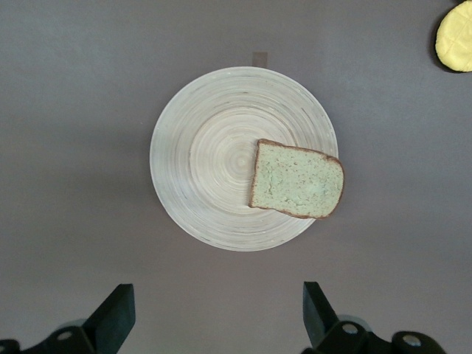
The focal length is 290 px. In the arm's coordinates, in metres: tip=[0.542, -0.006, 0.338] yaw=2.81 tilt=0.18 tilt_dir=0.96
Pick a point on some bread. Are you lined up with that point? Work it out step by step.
Bread: pixel (297, 182)
Spot straight below the gripper: (241, 166)
Offset right in the image ≈ 0.090 m
Offset up in the image ≈ -0.018 m
Image right, in the arm's axes = (cos(yaw), sin(yaw)) = (cos(2.81), sin(2.81)) = (-0.946, 0.326)
Image up, in the arm's axes = (-sin(yaw), cos(yaw)) = (-0.326, -0.946)
Move = offset right · image right + offset up · image up = 0.090 · (-0.946, 0.326) + (-0.018) · (-0.326, -0.946) = (-0.079, 0.046) m
New position = tip + move = (0.542, -0.006) + (-0.079, 0.046) = (0.463, 0.040) m
Distance to move = √((-0.079)² + 0.046²) = 0.091 m
Lined up (within 0.02 m)? 0.091 ≥ 0.02, so no
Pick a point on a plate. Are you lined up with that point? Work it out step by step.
Plate: pixel (209, 129)
Spot straight below the gripper: (241, 166)
Offset right in the image ≈ -0.052 m
Offset up in the image ≈ 0.063 m
Image right, in the arm's axes = (cos(yaw), sin(yaw)) = (cos(2.81), sin(2.81)) = (-0.946, 0.326)
Image up, in the arm's axes = (-sin(yaw), cos(yaw)) = (-0.326, -0.946)
Move = offset right · image right + offset up · image up = -0.052 · (-0.946, 0.326) + 0.063 · (-0.326, -0.946) = (0.029, -0.077) m
New position = tip + move = (0.542, -0.006) + (0.029, -0.077) = (0.571, -0.083) m
Distance to move = √(0.029² + (-0.077)²) = 0.082 m
Lined up (within 0.02 m)? 0.082 ≥ 0.02, so no
